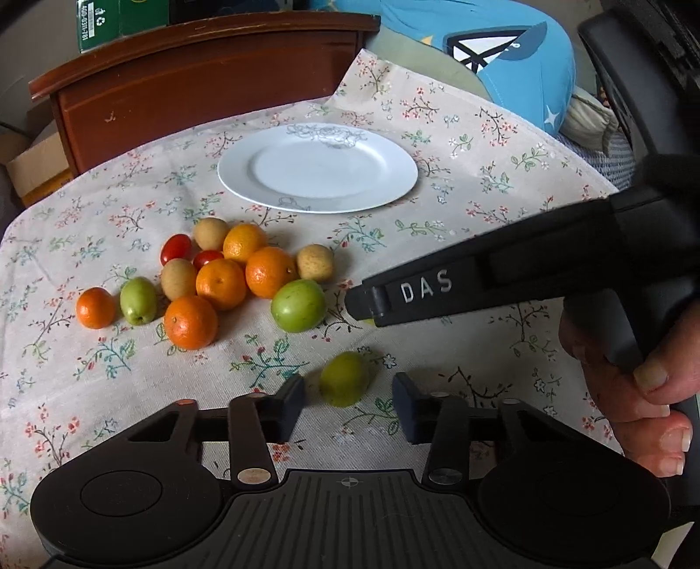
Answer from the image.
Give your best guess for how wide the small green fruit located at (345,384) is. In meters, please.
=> Around 0.028 meters.
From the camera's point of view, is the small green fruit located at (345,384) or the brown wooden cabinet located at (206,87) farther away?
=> The brown wooden cabinet.
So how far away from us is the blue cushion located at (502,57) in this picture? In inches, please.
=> Around 10.3 inches.
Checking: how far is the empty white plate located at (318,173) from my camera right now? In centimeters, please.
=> Around 31.1 centimeters.
